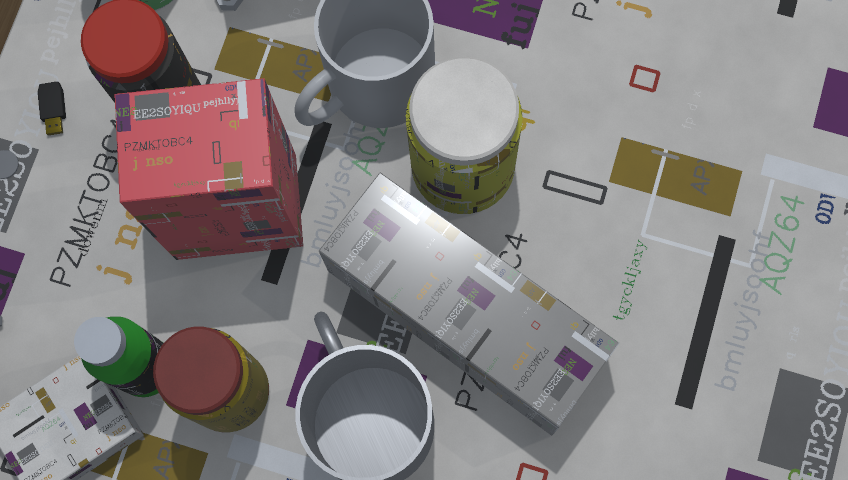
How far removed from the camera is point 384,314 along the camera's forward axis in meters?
0.925

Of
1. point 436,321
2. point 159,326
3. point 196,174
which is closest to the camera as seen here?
point 196,174

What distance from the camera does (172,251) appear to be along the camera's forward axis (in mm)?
912

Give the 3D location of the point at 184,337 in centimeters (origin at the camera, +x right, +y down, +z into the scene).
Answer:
(-15.3, 6.2, 80.3)

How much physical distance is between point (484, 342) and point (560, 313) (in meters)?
0.055

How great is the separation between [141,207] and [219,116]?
76 millimetres

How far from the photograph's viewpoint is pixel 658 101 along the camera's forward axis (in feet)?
3.144

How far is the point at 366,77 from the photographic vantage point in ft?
2.827

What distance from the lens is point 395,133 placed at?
957mm

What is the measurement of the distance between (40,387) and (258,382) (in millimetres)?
161

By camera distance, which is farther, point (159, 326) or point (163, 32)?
point (159, 326)

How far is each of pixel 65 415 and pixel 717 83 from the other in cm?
54.0

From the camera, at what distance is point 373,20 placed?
0.958 metres

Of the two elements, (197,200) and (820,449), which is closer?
(197,200)

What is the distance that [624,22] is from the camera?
0.974 meters

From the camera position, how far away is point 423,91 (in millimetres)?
824

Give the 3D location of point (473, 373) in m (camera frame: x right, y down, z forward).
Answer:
(0.035, 0.094, 0.887)
